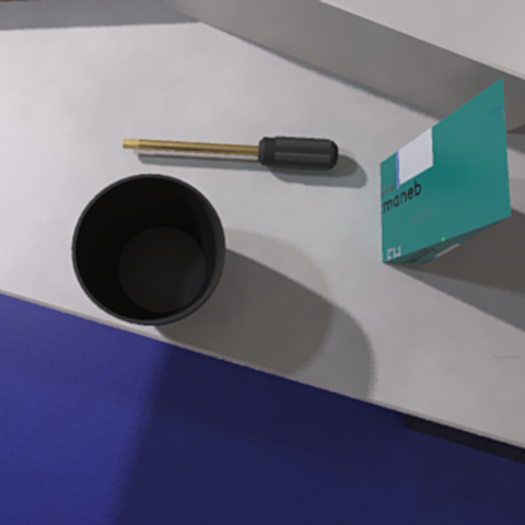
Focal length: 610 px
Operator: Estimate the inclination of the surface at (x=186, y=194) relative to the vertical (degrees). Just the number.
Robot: 3
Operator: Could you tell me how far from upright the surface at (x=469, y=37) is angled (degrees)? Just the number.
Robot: 90
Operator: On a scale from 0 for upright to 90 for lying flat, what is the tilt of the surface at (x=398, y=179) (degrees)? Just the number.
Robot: 13
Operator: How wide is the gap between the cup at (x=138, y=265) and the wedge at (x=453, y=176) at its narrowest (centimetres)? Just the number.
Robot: 10.3
